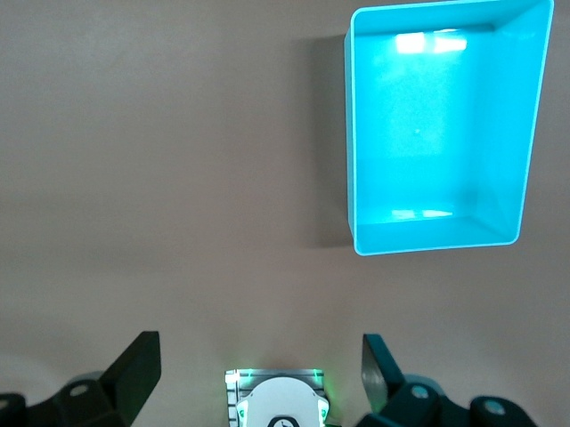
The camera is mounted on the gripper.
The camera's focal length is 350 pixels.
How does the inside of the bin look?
Smooth and glossy, with bright reflections
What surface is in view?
It is a plain, smooth greyish-brown surface.
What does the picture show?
An empty bright blue rectangular bin sits on a plain greyish-brown surface, with two black gripper fingers and a white device with greenish lights at the bottom edge.
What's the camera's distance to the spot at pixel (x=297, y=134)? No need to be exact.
55 cm
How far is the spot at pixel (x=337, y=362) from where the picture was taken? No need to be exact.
68 cm
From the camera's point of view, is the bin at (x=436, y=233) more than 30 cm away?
Yes
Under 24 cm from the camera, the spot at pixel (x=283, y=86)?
No
